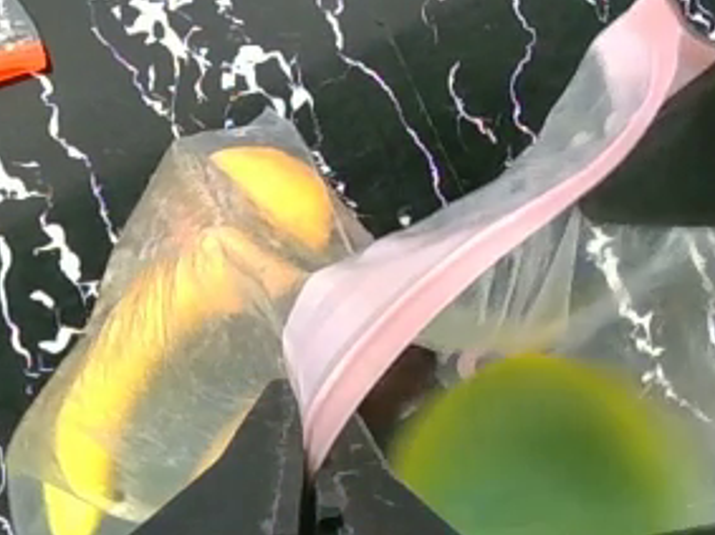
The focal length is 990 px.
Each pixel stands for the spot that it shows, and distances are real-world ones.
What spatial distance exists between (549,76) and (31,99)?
0.777ft

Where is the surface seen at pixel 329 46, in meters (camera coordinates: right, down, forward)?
(-0.013, -0.100, 0.449)

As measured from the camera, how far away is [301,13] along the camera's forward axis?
1.483 feet

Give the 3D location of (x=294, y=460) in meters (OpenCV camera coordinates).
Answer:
(-0.007, 0.022, 0.112)

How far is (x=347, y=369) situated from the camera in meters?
0.122

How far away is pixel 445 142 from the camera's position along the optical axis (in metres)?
0.438

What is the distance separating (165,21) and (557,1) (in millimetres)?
178

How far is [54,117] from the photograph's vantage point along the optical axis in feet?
1.486

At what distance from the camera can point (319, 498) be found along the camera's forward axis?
4.07 inches

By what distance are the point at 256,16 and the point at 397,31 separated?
65 millimetres

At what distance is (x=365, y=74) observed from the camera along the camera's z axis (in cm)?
44.6

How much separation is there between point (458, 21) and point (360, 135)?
0.068m

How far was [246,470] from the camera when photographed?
108 mm

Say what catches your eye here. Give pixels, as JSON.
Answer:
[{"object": "green fruit", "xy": [552, 455]}]

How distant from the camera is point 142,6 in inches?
18.03

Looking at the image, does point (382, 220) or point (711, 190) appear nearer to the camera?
point (711, 190)
